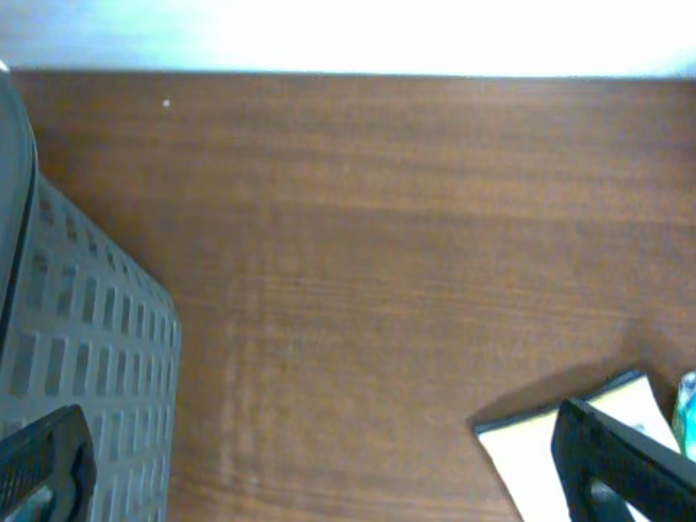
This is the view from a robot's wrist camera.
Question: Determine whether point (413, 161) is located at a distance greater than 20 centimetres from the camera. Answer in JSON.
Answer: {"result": true}

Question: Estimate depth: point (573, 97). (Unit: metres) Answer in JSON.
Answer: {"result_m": 0.474}

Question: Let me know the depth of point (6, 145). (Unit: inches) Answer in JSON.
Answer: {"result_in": 6.8}

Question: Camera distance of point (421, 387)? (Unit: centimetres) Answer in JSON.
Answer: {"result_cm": 40.6}

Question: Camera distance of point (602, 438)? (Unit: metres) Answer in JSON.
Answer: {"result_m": 0.081}

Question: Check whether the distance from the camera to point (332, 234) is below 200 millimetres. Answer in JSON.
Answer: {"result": false}

